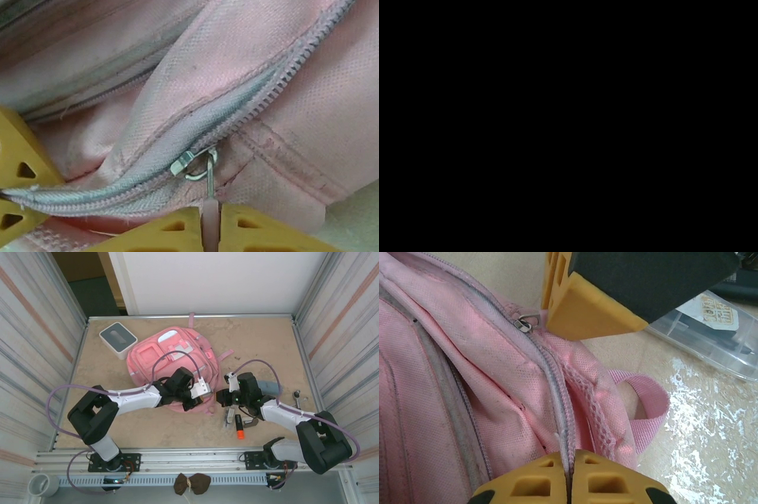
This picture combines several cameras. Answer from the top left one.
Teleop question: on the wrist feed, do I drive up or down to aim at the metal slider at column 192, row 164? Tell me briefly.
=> In the picture, up.
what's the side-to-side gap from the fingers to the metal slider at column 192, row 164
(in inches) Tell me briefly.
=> Probably 0.2 inches to the left.
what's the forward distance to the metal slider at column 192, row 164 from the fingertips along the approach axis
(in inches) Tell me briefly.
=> Approx. 0.2 inches.
